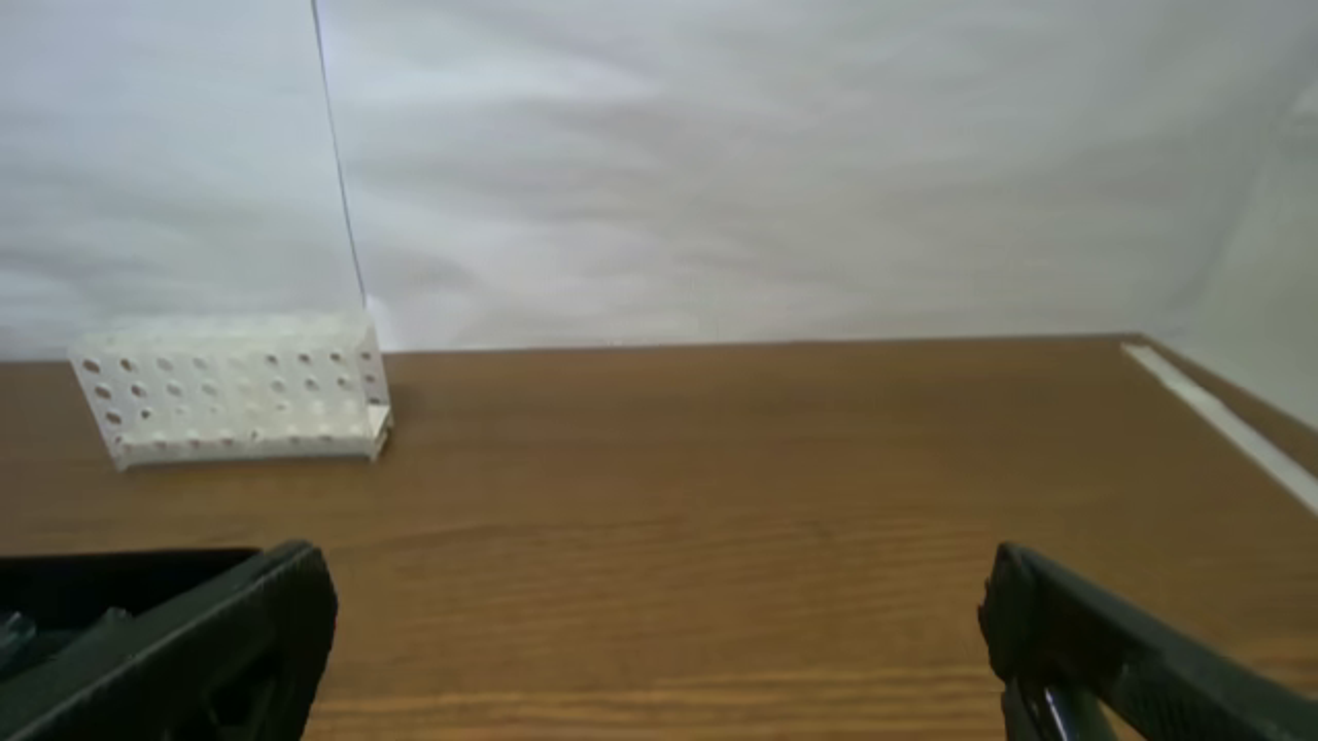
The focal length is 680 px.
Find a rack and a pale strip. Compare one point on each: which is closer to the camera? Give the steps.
Rack: at (233, 387), depth ≈ 44.1 cm
Pale strip: at (1226, 420), depth ≈ 53.0 cm
Depths: 44.1 < 53.0
Answer: rack
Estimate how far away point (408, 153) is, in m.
0.559
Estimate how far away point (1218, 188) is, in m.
0.625
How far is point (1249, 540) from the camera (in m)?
0.404
